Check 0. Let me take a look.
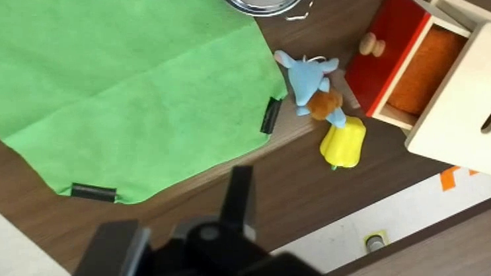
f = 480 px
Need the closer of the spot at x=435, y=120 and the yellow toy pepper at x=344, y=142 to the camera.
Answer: the spot at x=435, y=120
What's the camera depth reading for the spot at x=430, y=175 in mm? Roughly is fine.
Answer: 642 millimetres
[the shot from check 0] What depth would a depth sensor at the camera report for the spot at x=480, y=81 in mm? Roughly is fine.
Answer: 439 millimetres
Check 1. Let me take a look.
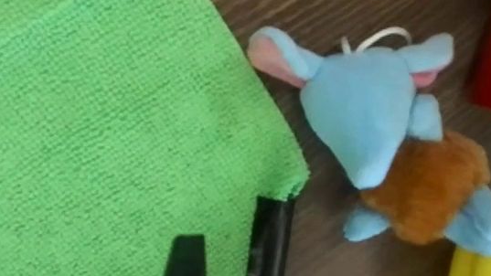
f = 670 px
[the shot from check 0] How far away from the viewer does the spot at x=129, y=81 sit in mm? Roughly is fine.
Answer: 527 millimetres
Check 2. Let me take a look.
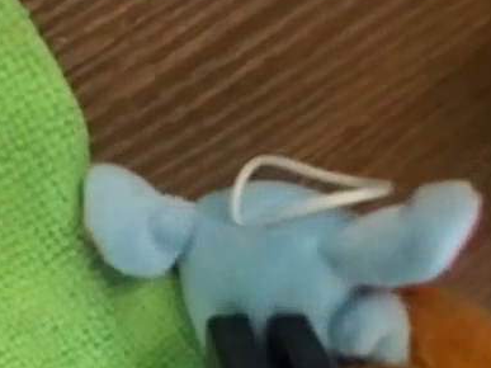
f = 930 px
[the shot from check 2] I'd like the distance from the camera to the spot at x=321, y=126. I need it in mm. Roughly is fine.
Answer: 192 millimetres
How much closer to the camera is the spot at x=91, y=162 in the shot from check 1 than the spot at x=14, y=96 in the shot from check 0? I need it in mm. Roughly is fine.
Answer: 293 millimetres
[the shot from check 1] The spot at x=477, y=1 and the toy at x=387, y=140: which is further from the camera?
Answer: the spot at x=477, y=1
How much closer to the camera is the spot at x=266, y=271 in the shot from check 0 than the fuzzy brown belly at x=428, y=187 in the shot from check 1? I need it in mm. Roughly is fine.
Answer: 124 millimetres
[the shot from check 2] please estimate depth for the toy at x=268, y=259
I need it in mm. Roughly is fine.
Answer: 168 millimetres
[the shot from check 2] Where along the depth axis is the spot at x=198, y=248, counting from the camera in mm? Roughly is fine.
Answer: 175 millimetres
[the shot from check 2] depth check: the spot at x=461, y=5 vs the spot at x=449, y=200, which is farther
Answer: the spot at x=461, y=5
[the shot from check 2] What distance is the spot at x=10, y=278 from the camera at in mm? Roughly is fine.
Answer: 174 millimetres
